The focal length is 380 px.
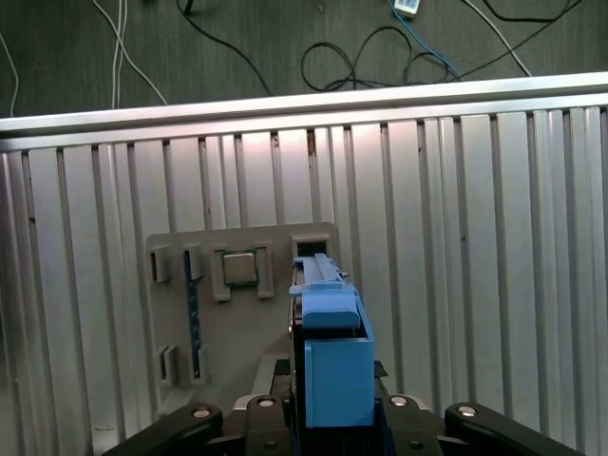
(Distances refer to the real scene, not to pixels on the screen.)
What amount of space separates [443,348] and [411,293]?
0.236 ft

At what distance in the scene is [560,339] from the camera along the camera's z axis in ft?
1.37

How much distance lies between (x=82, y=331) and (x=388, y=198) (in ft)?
1.23

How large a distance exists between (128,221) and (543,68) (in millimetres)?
1387

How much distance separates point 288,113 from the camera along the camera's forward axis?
41.7 cm

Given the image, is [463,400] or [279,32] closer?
[463,400]

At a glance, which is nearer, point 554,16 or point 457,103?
point 457,103

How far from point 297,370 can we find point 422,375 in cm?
35.0

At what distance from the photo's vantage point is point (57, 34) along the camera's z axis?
124.7 cm

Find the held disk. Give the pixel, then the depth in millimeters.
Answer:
(332, 371), 115 millimeters

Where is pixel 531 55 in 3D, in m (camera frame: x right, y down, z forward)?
(0.758, -0.583, 1.229)

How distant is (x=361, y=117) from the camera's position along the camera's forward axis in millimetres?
410

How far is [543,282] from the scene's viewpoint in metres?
0.41

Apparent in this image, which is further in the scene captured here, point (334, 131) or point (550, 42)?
point (550, 42)

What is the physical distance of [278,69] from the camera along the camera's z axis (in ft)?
4.04

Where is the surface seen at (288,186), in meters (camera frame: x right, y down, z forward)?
(-0.015, -0.050, 0.415)

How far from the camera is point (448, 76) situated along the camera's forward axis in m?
1.23

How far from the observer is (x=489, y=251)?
0.41 meters
